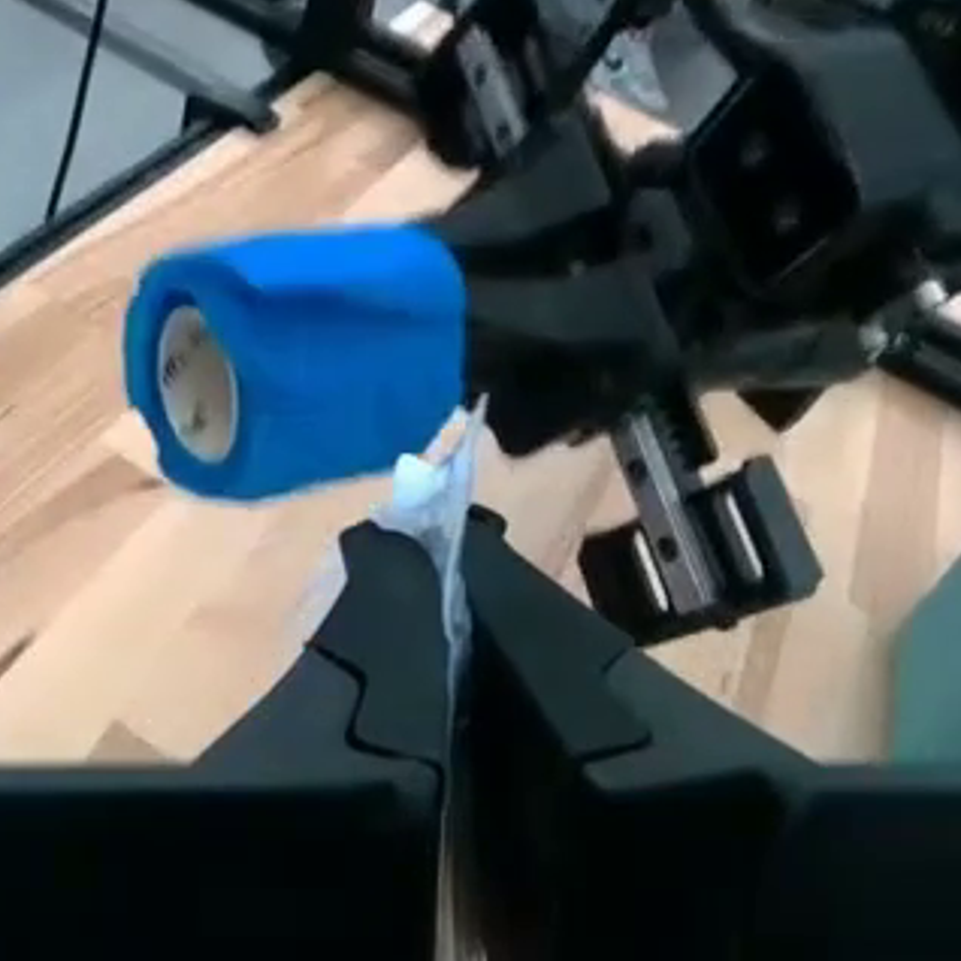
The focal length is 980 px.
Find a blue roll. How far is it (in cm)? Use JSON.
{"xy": [294, 330], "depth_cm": 17.6}
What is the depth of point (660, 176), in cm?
25.2
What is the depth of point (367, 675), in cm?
7.0
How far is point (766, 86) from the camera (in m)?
0.226
